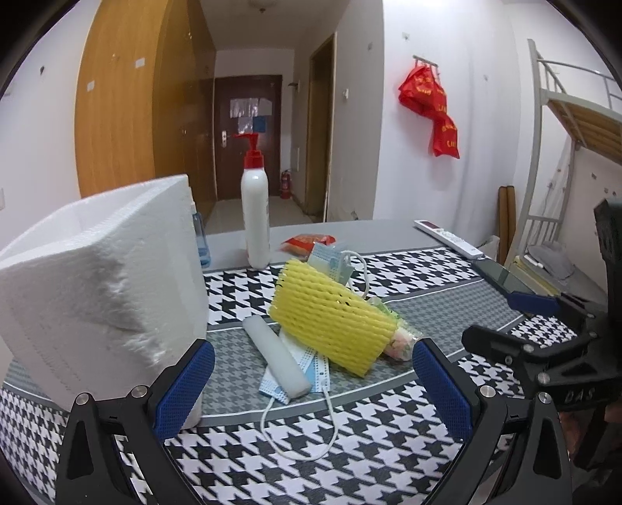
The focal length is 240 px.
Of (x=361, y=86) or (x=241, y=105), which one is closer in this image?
(x=361, y=86)

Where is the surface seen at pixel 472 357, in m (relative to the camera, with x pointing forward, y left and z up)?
(0.210, -0.177, -0.098)

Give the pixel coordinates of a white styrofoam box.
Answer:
[97, 291]

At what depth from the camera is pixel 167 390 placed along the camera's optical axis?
0.217 feet

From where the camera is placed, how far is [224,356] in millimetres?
215

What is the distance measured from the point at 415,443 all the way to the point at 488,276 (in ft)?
1.08

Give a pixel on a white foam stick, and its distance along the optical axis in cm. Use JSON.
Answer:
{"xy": [276, 356], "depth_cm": 20.3}

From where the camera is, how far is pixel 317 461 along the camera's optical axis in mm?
132

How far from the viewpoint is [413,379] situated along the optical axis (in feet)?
0.64

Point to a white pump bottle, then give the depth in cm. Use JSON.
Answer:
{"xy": [255, 218], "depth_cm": 31.7}

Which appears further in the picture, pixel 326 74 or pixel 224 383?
pixel 326 74

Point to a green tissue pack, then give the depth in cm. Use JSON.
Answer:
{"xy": [400, 342], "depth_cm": 20.0}

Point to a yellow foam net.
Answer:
(331, 317)

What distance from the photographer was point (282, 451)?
0.14m

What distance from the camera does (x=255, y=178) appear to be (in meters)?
0.30

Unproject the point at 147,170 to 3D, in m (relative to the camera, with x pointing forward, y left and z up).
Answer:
(1.009, 0.920, 0.553)

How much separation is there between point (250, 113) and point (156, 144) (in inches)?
102.18

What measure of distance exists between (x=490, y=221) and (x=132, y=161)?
2790 mm

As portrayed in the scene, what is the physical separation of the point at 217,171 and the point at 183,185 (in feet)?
12.20

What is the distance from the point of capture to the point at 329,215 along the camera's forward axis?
2168 millimetres

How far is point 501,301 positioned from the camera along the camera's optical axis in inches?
11.60

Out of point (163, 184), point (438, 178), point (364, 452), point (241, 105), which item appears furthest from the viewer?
point (241, 105)
